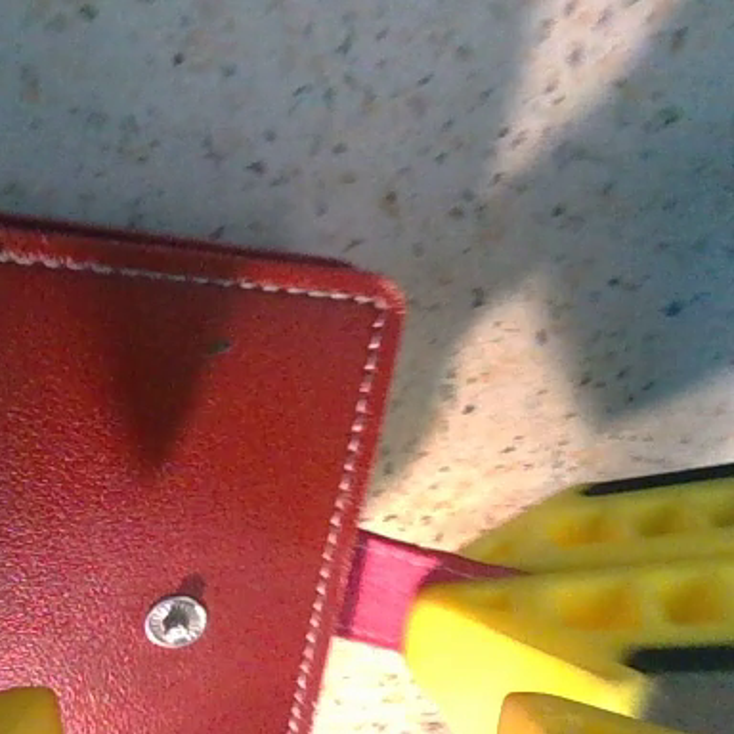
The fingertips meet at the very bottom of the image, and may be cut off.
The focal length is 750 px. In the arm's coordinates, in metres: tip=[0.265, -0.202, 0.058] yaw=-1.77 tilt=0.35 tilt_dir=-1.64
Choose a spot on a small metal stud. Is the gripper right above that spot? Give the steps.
Small metal stud: pixel (174, 618)
Where the gripper would land: (228, 628)
Error right in the picture: about -0.008 m
Error up in the picture: about 0.004 m
Picture right, in the arm's axes = (cos(yaw), sin(yaw)) = (cos(-1.77), sin(-1.77)) = (-0.198, -0.980)
Picture up, in the arm's axes = (-sin(yaw), cos(yaw)) = (0.980, -0.198)
Move = error right * picture right + error up * picture up = -0.008 * (-0.198, -0.980) + 0.004 * (0.980, -0.198) = (0.006, 0.007) m
New position = tip + move = (0.265, -0.202) + (0.006, 0.007) = (0.271, -0.195) m
Length of the move = sqrt(0.006^2 + 0.007^2) = 0.009 m
Lined up (within 0.02 m)? 0.009 < 0.02, so yes
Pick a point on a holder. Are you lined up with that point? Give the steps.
Holder: pixel (77, 496)
Where the gripper would land: (228, 628)
Error right in the picture: about -0.019 m
Error up in the picture: about 0.025 m
Picture right, in the arm's axes = (cos(yaw), sin(yaw)) = (cos(-1.77), sin(-1.77)) = (-0.198, -0.980)
Picture up, in the arm's axes = (-sin(yaw), cos(yaw)) = (0.980, -0.198)
Move = error right * picture right + error up * picture up = -0.019 * (-0.198, -0.980) + 0.025 * (0.980, -0.198) = (0.028, 0.014) m
New position = tip + move = (0.265, -0.202) + (0.028, 0.014) = (0.293, -0.188) m
Length of the move = sqrt(0.028^2 + 0.014^2) = 0.031 m
Lined up (within 0.02 m)? 0.031 >= 0.02, so no
